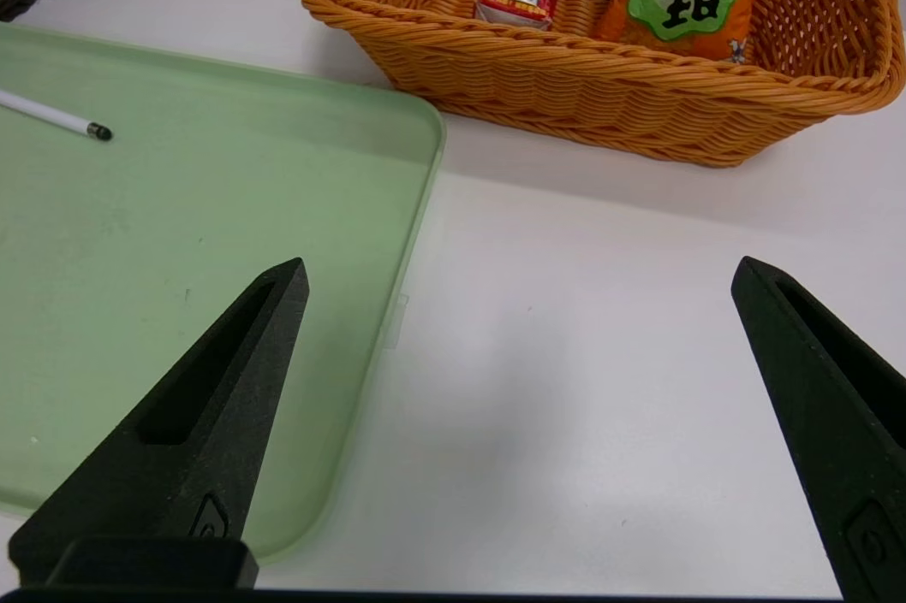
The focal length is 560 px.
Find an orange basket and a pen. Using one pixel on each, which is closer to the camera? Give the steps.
Orange basket: at (603, 98), depth ≈ 29.1 cm
Pen: at (11, 101), depth ≈ 33.6 cm
Comparison: 29.1 < 33.6
Closer: orange basket
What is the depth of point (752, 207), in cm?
32.4
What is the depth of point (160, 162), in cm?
32.4
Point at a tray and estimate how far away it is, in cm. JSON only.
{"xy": [132, 288], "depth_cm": 28.7}
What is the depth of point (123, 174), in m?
0.320
